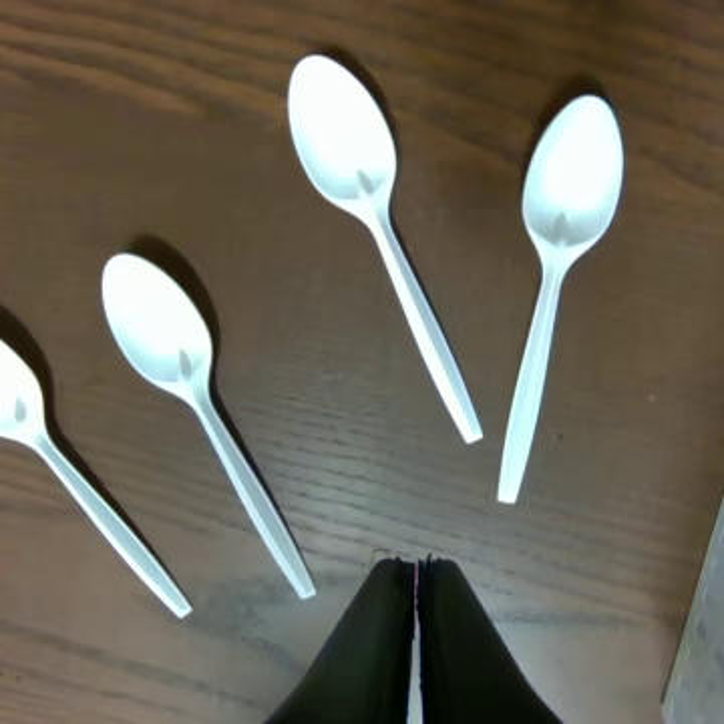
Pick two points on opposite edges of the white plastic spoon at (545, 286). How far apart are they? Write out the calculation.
Physical size ≈ 13.6 cm
Opposite edges: (507, 428), (596, 98)
Apparent size = sqrt((596 - 507)^2 + (428 - 98)^2) = 342 px
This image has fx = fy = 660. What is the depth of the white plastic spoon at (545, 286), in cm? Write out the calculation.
Depth = focal length * physical size / apparent size = 660 * 13.6 / 342 = 26.2 cm
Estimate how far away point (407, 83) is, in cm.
26.6
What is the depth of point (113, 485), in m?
0.292
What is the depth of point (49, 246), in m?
0.281
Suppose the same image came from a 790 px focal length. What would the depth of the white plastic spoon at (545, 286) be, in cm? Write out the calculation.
Depth = focal length * physical size / apparent size = 790 * 13.6 / 342 = 31.4 cm
